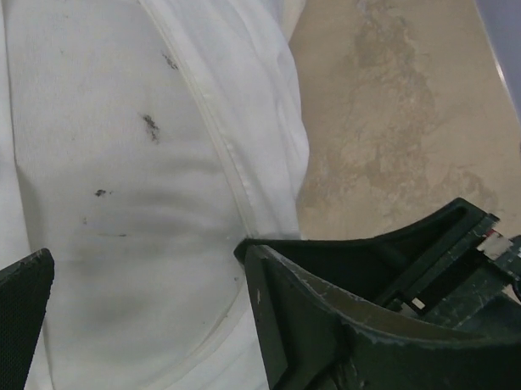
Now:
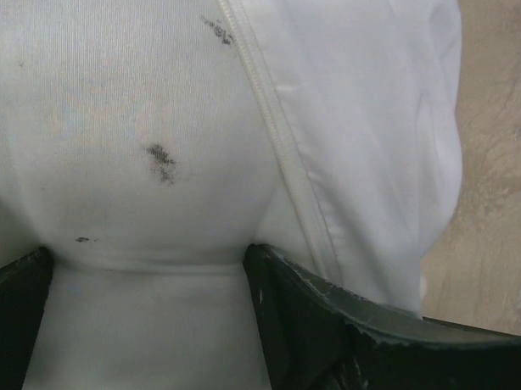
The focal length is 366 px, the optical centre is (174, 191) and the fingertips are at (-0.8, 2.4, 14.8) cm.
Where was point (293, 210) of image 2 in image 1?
[223, 172]
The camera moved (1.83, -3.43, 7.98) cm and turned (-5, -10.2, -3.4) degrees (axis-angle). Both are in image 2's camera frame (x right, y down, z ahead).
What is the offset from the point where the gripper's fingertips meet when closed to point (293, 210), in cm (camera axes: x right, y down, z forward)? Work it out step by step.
In image 1: (223, 172)
Lens distortion: small
Corrected for the turn = (223, 172) rotated by (5, 10.2, 3.4) degrees = (294, 143)
Shift in y = 143 - 210 = -67 px
Pixels from centre = 143 - 191 = -48 px
Depth = (focal length * move down - pixels from centre * move ahead) / shift = (366 * (-3.43) - (-48) * 7.98) / (-67) = (-1255.38 - (-383.04)) / (-67) = -872.34 / (-67) = 13.0 cm
Right of the camera = (x - centre x) * depth / focal length = (293 - 174) * 13.0 / 366 = 4.2 cm
Down from the camera = (y - centre y) * depth / focal length = (210 - 191) * 13.0 / 366 = 0.7 cm
From the fingertips = (right, down, depth) - fingertips = (4.2, 0.7, 13.0) - (-0.8, 2.4, 14.8) = (5.0, -1.7, -1.8) cm
Would the fingertips close on that exact spot? no
